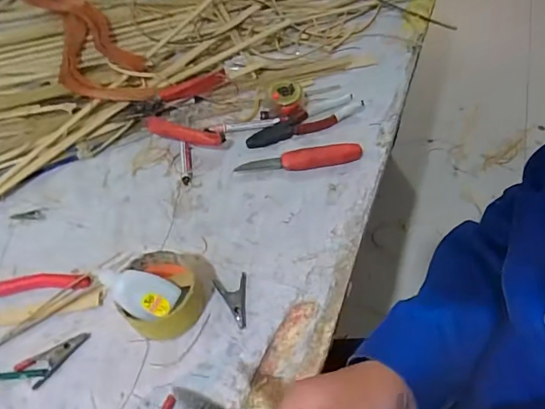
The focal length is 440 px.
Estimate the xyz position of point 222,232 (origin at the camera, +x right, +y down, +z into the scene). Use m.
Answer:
(-0.061, 0.034, 0.535)

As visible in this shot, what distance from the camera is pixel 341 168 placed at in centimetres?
58.9

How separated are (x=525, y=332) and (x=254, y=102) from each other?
504mm

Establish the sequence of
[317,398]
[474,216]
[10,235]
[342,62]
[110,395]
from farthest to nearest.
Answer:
[474,216], [342,62], [10,235], [110,395], [317,398]

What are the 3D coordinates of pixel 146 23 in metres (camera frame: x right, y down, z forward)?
(-0.236, -0.339, 0.836)

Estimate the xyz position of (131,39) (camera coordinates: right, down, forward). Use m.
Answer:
(-0.261, -0.306, 0.828)

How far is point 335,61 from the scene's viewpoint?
73.6 centimetres

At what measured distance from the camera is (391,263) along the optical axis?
55.90 inches

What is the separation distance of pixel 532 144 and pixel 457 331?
165.9cm

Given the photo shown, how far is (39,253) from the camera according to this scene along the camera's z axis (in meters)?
0.530

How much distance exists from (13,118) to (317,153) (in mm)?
470

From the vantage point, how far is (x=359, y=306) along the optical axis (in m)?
1.368

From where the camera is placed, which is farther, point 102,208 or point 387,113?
point 387,113

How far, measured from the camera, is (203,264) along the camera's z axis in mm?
508

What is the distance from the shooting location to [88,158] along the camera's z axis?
0.632 m

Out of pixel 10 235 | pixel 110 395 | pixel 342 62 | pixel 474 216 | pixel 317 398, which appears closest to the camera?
pixel 317 398

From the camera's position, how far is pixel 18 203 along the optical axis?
584 mm

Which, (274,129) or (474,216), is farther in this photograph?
(474,216)

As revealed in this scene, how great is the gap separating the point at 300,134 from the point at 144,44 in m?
0.377

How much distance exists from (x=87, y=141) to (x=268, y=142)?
258mm

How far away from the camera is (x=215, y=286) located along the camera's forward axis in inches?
19.00

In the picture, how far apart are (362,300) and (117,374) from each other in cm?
104.6

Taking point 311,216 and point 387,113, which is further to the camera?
point 387,113
